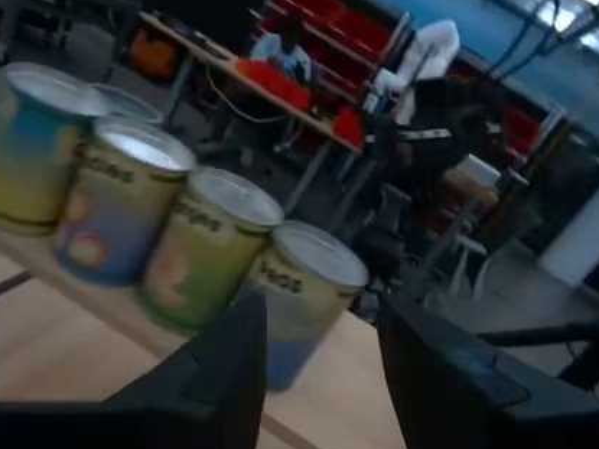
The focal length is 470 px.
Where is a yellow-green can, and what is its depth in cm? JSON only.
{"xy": [224, 218], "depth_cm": 28.1}
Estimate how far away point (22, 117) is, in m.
0.285
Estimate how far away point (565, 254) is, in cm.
409.4
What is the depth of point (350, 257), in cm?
32.2
